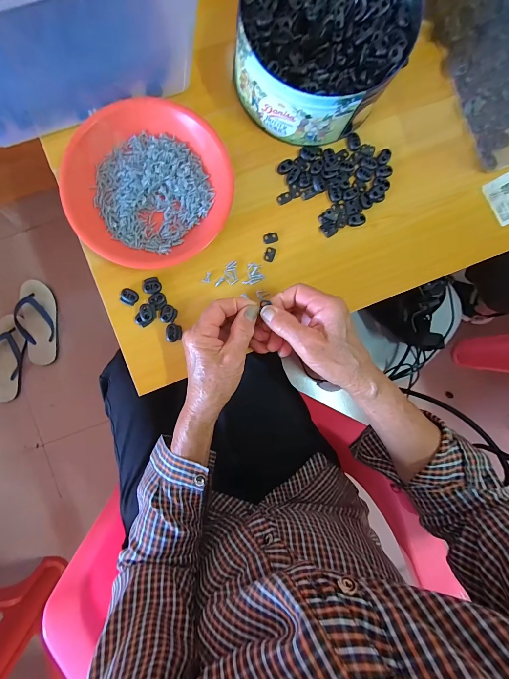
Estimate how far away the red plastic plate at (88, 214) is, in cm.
35.6
